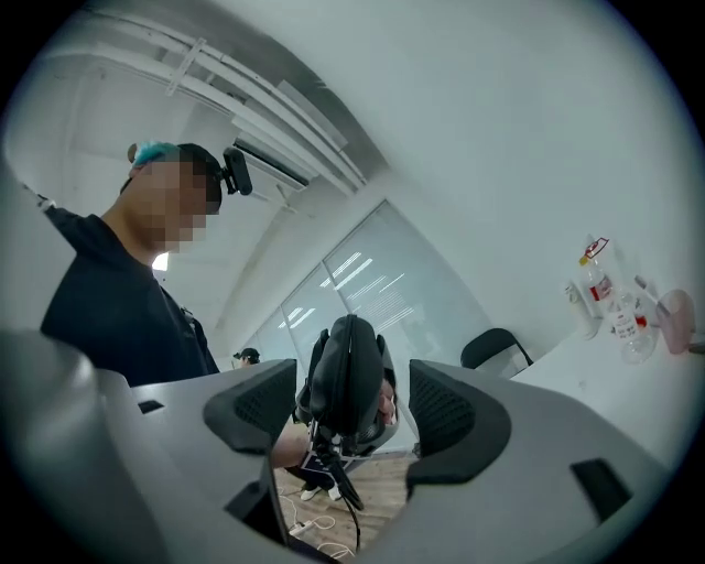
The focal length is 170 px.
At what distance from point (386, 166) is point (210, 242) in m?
2.917

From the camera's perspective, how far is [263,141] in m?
1.130

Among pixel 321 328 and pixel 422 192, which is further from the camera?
pixel 321 328

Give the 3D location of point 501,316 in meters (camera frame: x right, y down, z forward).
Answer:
(1.176, 0.290, 1.004)

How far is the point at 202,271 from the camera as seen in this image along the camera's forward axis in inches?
103.26

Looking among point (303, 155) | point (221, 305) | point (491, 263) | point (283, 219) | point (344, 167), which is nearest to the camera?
point (491, 263)

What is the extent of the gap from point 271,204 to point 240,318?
2.857 metres

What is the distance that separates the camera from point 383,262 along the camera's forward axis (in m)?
1.716

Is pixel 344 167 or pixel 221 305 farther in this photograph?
pixel 221 305

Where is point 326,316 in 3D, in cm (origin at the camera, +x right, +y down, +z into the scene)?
(-28.7, 48.0, 208.7)

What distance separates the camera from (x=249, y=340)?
3.268 metres

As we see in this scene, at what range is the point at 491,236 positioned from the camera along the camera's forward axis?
770mm

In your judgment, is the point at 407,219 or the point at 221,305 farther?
the point at 221,305

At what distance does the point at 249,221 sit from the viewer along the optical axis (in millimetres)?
2384

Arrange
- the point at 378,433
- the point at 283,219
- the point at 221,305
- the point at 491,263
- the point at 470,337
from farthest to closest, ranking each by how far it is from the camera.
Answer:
the point at 221,305 > the point at 283,219 > the point at 470,337 > the point at 491,263 > the point at 378,433

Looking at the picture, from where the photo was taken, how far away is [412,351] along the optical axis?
1.432m

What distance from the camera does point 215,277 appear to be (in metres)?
2.904

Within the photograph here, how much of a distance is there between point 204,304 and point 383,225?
4.419 metres

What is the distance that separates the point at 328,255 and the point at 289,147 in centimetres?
131.7

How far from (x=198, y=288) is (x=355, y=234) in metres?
3.504

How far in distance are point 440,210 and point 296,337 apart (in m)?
2.440

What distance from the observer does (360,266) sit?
6.157ft

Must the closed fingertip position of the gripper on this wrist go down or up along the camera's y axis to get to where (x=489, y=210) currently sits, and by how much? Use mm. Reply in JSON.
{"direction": "up", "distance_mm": 380}

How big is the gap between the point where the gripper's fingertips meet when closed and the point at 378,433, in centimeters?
11.9

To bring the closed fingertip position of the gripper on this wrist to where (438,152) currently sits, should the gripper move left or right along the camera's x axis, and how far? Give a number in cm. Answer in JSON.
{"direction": "right", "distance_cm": 45.0}

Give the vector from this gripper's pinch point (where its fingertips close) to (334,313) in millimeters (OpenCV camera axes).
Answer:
(-175, 369, 1915)

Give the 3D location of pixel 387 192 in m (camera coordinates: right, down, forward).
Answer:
(0.436, -0.996, 1.757)
